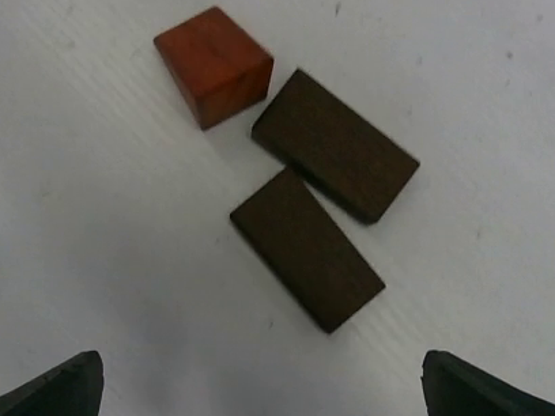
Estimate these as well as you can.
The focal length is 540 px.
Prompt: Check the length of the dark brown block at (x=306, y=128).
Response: About 0.058 m.

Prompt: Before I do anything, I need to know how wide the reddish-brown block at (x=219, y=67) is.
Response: About 0.030 m.

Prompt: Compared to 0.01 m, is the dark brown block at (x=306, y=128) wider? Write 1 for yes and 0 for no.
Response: 1

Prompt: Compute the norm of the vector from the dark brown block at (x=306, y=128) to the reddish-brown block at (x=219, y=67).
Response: About 0.040 m.

